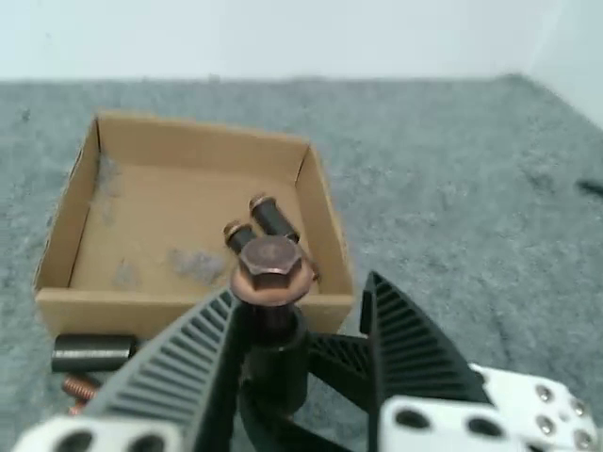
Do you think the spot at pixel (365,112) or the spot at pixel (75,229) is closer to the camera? The spot at pixel (75,229)
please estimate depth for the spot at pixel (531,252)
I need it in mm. 379 mm
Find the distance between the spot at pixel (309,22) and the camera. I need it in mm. 508 mm
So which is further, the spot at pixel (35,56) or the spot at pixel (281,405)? The spot at pixel (35,56)
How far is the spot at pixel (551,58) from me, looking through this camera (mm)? 688 mm
